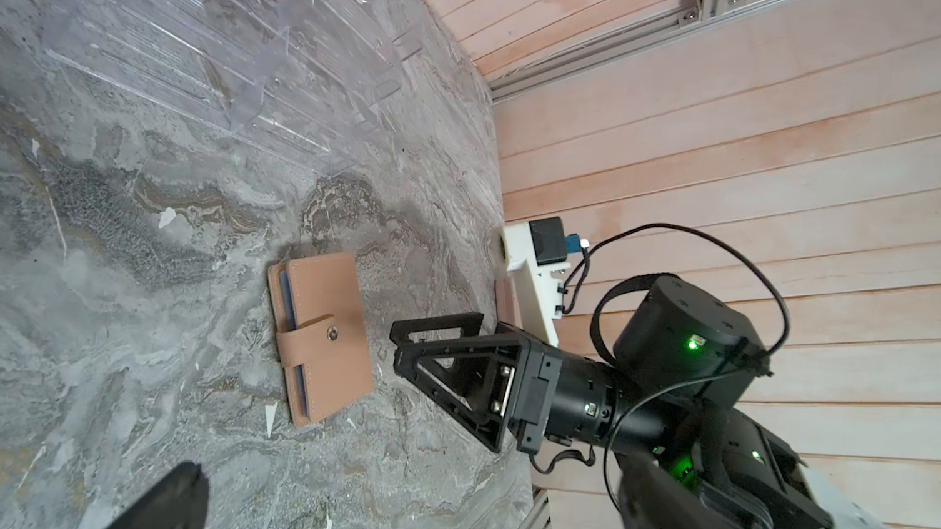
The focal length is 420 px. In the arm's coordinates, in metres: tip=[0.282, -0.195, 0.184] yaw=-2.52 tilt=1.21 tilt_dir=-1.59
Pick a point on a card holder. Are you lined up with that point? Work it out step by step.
Card holder: at (323, 349)
Where the gripper would land if lowered vertically: (61, 456)
Gap right in the image ≈ 0.135 m
Gap up in the image ≈ 0.056 m
Image right, in the arm's axes = (cos(yaw), sin(yaw)) = (cos(-2.52), sin(-2.52)) = (-0.813, -0.582)
Image up, in the arm's axes = (-sin(yaw), cos(yaw)) = (0.582, -0.813)
Move = gap right × image right + gap up × image up = 0.135 × (-0.813, -0.582) + 0.056 × (0.582, -0.813) = (-0.077, -0.124) m
New position = tip + move = (0.282, -0.195) + (-0.077, -0.124) = (0.205, -0.319) m
Length of the move = √((-0.077)² + (-0.124)²) = 0.146 m
Lined up (within 0.02 m)? 0.146 ≥ 0.02, so no
